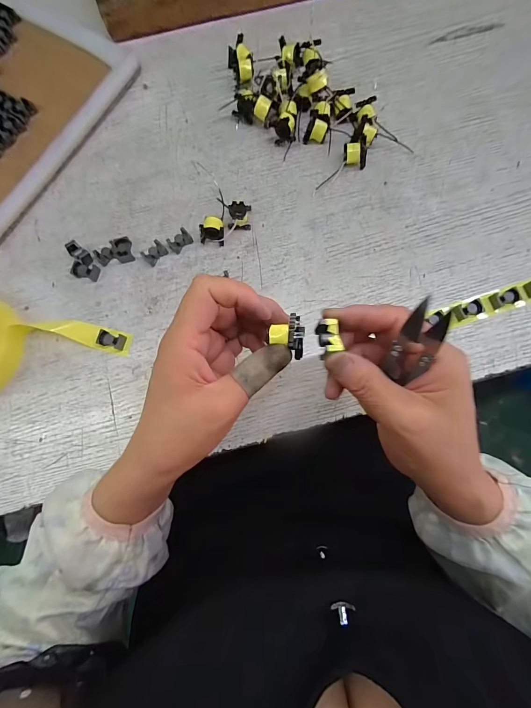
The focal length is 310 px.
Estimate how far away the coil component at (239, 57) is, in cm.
33.7
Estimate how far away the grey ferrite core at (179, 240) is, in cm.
30.9
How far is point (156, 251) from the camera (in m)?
0.30
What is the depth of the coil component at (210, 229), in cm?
30.4
